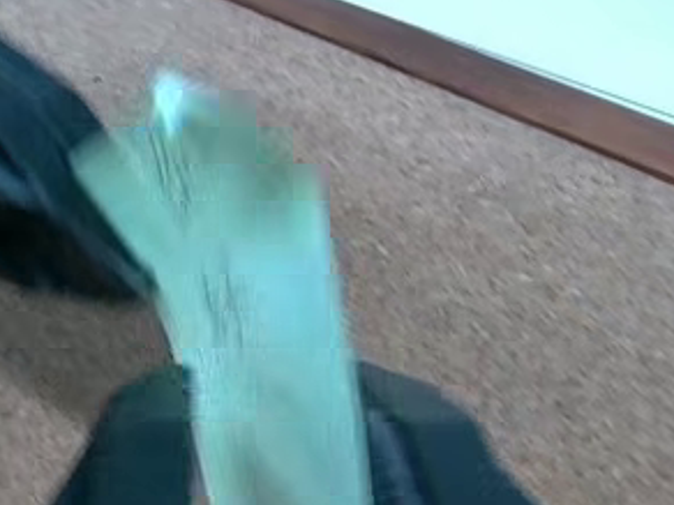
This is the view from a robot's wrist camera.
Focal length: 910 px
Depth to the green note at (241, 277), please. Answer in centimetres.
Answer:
~11 centimetres
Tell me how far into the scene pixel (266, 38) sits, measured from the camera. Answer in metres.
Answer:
~0.27 metres
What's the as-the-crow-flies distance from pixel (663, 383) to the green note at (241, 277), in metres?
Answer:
~0.10 metres
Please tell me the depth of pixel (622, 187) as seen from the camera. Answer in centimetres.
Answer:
~22 centimetres
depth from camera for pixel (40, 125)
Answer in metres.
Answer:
~0.12 metres
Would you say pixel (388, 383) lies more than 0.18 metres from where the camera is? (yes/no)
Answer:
no
